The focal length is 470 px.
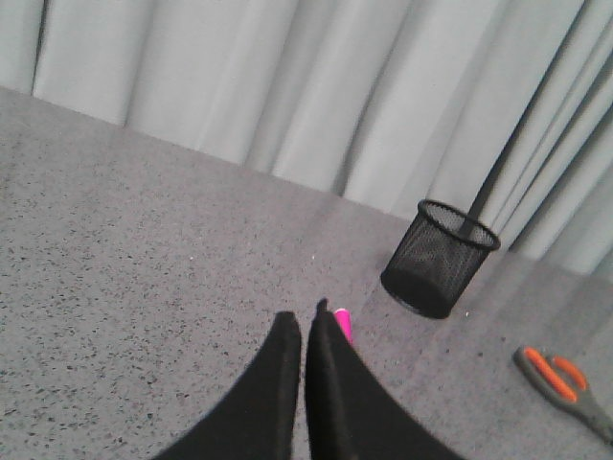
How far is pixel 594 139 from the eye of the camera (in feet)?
2.484

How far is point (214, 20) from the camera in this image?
566 millimetres

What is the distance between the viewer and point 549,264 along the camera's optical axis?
0.811 m

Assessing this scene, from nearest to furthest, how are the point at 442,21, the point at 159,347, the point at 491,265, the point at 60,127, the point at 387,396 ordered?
the point at 387,396 → the point at 159,347 → the point at 60,127 → the point at 442,21 → the point at 491,265

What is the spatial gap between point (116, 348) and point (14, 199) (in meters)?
0.170

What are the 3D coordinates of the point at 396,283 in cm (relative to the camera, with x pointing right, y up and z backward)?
(9.1, -7.4, -48.1)

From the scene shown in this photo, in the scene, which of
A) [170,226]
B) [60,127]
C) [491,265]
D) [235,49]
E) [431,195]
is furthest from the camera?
[431,195]

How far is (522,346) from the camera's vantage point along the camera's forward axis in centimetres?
51.3

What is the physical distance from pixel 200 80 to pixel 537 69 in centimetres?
46.7

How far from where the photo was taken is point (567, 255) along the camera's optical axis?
33.61 inches

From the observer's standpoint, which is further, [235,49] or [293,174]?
[293,174]

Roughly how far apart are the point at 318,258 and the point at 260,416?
42.9 centimetres

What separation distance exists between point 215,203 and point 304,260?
115 mm

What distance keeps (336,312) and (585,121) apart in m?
0.566

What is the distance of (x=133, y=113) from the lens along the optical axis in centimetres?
60.9

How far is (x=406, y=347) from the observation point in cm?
42.0

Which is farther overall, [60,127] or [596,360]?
[596,360]

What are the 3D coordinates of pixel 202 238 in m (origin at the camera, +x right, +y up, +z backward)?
(-0.097, -0.025, -0.437)

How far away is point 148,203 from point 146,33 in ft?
0.773

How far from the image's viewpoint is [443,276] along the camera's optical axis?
453 millimetres

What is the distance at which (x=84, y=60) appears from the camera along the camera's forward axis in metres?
0.542

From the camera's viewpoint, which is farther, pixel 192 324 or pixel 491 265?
pixel 491 265

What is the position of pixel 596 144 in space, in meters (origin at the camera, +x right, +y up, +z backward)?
(0.458, 0.105, -0.755)
